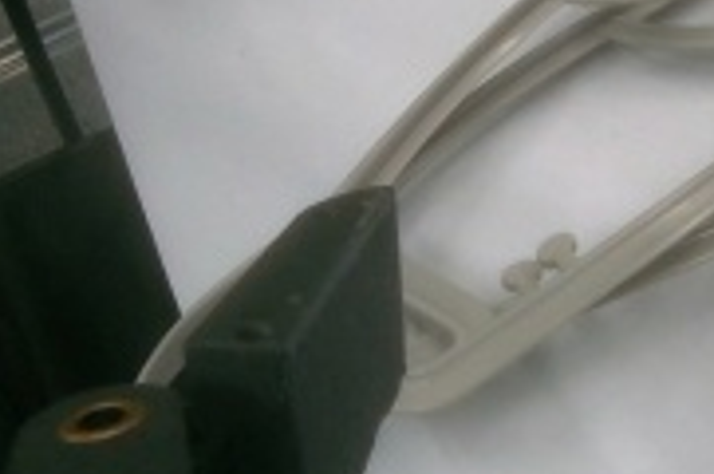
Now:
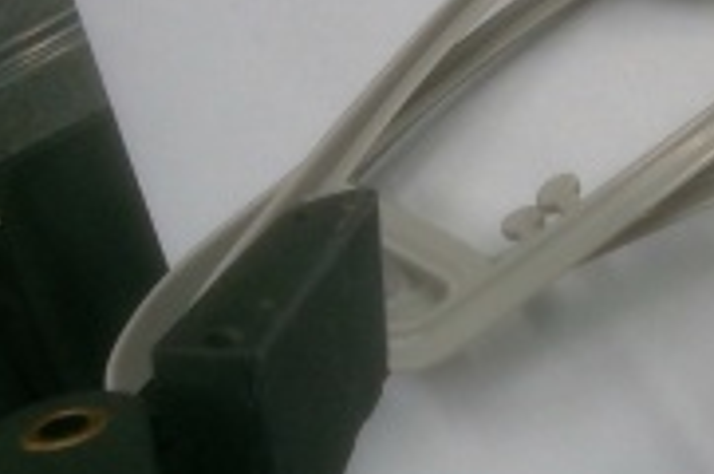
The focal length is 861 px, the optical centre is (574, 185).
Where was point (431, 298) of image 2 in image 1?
[438, 345]
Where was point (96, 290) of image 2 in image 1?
[89, 319]
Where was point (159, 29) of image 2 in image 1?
[168, 72]
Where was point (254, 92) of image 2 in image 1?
[262, 138]
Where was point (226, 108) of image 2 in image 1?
[235, 152]
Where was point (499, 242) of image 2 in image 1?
[500, 294]
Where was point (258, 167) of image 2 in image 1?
[265, 211]
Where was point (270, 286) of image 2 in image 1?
on the gripper
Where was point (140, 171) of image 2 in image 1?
[149, 210]
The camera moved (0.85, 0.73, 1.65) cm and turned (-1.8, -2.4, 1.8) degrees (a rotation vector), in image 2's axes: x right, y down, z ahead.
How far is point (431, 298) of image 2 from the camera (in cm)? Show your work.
Match in image 1: (438, 345)
Lens distortion: small
Corrected for the turn = (438, 345) rotated by (1.8, 2.4, -1.8) degrees = (480, 320)
Disparity in x = 480 − 431 = 49 px
Pixels from centre = 480 − 574 = -94 px
Depth = (focal length × move right − pixels from centre × move ahead) / disparity = (861 × 0.85 − (-94) × 1.65) / 49 = (731.85 − (-155.1)) / 49 = 886.95 / 49 = 18.1 cm
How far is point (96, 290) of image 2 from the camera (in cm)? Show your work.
Match in image 1: (89, 319)
Lens distortion: small
Corrected for the turn = (89, 319) rotated by (1.8, 2.4, -1.8) degrees = (141, 303)
Disparity in x = 141 − 96 = 45 px
Pixels from centre = 141 − 574 = -433 px
Depth = (focal length × move right − pixels from centre × move ahead) / disparity = (861 × 0.85 − (-433) × 1.65) / 45 = (731.85 − (-714.45)) / 45 = 1446.3 / 45 = 32.1 cm
